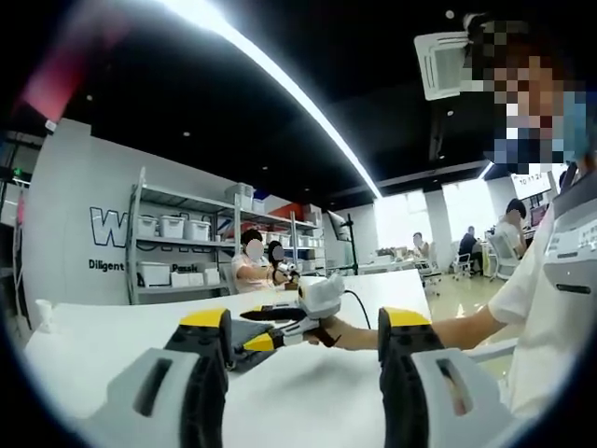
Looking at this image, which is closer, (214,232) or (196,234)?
(196,234)

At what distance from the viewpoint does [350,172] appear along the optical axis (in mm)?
4839

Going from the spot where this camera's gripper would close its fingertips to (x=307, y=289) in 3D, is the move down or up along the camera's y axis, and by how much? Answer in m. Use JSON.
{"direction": "down", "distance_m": 0.064}

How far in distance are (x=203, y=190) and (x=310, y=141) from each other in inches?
83.65

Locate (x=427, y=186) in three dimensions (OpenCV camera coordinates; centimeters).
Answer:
(428.6, -128.6, 563.9)

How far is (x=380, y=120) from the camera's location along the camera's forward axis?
2953mm

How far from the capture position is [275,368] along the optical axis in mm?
318

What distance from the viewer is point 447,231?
5093 millimetres

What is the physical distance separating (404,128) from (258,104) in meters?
2.711

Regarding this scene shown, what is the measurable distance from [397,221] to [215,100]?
599.0 cm

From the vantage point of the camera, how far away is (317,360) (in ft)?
1.131

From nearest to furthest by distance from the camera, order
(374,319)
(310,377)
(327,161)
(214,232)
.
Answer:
(310,377) < (374,319) < (214,232) < (327,161)

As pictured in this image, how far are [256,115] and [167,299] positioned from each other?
9.794 ft

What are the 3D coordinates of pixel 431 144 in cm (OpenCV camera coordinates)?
(278.4, -171.3, 330.8)

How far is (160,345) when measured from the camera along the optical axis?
0.341m

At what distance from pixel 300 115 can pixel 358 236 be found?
470.9 cm

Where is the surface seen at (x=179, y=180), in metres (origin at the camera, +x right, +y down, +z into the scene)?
(-2.021, -0.716, 2.749)

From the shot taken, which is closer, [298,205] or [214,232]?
[214,232]

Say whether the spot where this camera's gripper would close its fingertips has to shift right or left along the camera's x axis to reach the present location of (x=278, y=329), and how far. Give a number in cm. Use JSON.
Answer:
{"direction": "left", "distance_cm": 3.9}

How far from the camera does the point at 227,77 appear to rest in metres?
1.723

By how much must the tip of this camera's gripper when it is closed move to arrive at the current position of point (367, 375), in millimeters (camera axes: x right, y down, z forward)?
(118, 215, 130)

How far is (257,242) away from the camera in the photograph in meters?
2.078

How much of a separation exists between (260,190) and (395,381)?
4867mm

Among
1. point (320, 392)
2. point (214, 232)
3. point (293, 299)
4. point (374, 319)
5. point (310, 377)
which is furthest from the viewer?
point (214, 232)

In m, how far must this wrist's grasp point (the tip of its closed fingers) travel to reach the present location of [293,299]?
1.037

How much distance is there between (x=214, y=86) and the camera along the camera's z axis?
180.7cm

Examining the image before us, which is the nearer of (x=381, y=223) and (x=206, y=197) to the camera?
(x=206, y=197)
